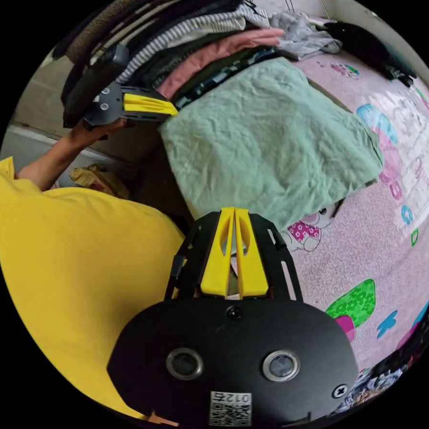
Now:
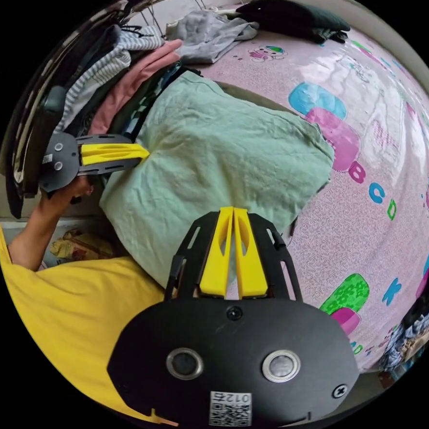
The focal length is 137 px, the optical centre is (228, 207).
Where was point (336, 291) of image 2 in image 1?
[352, 290]
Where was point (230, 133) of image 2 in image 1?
[315, 109]
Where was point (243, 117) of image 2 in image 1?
[325, 104]
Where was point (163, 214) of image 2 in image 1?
[237, 145]
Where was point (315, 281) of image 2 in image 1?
[339, 271]
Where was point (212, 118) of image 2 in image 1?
[302, 94]
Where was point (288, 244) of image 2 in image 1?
[327, 226]
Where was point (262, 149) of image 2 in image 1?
[337, 130]
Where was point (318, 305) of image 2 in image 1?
[333, 298]
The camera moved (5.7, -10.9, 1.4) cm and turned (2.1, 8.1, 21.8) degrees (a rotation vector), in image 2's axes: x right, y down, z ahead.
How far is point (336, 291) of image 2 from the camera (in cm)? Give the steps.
In image 1: (352, 290)
Lens distortion: too large to triangulate
Depth by eye ~ 22.2 cm
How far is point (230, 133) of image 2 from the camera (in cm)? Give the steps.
In image 1: (315, 109)
Lens distortion: too large to triangulate
Depth by eye ~ 20.7 cm
